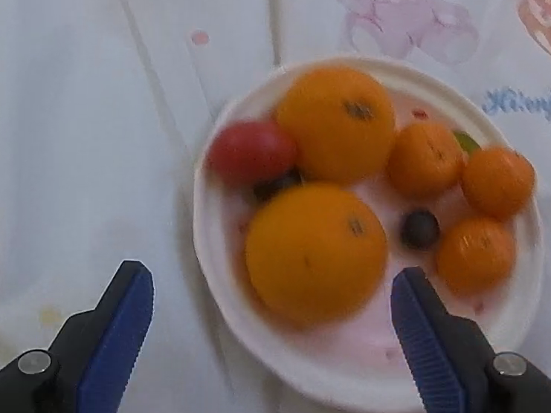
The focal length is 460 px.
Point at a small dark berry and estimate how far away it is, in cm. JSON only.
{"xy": [269, 187], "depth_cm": 22.1}
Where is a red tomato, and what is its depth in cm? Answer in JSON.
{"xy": [253, 151], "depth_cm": 20.7}
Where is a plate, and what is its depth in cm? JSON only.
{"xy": [348, 365], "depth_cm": 19.9}
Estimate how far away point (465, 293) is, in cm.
22.2
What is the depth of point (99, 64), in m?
0.24
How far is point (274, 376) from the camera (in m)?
0.19
